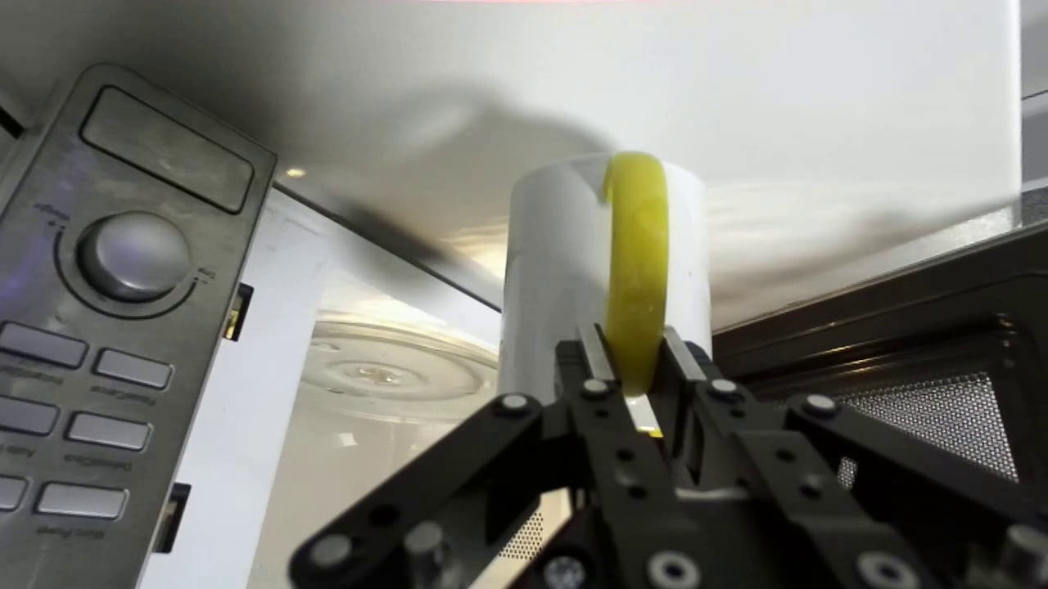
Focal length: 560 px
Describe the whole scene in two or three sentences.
A black mechanical gripper is closed on the yellow handle of a white mug, with a glossy white surface behind it. A microwave stands open, showing its round glass turntable and pale interior. Its grey control panel, with a round knob and several buttons, is on the left, and part of a dark door with a mesh window is on the right.

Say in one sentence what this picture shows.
A black gripper holds a white mug by its yellow handle in front of an open microwave.

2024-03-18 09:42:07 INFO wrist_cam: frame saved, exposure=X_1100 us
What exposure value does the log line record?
The log line records an exposure of X_1100 us.

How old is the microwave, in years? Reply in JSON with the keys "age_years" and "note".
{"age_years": null, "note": "The photo can't show how old the microwave is."}

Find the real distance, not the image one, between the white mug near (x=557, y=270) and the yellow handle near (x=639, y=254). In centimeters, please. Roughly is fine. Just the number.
3

